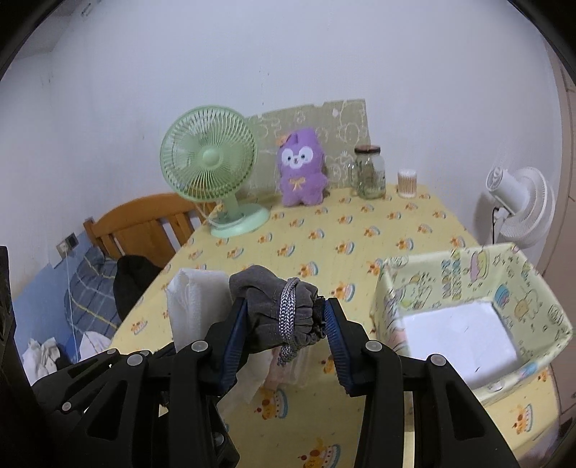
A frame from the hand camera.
Placing cropped thumbnails of the green fan and the jar side by side in their original left-to-right order, which would be at the left end, the green fan or the jar?
Answer: The green fan
Which way would a fan aimed from the purple plush at the green fan push the air, left or right as seen by the camera?
Answer: Left
